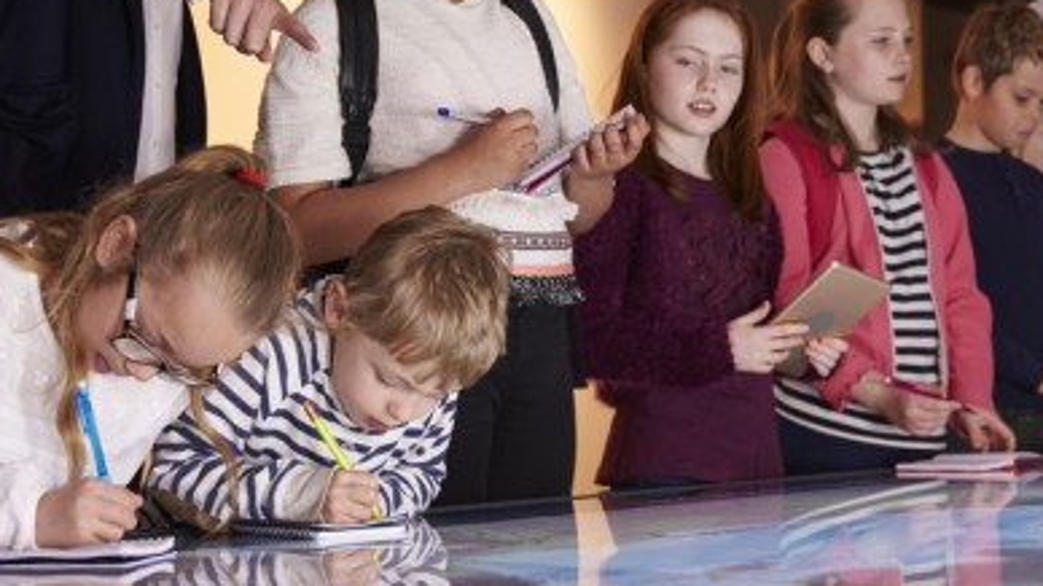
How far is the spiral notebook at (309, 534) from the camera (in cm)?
147.3
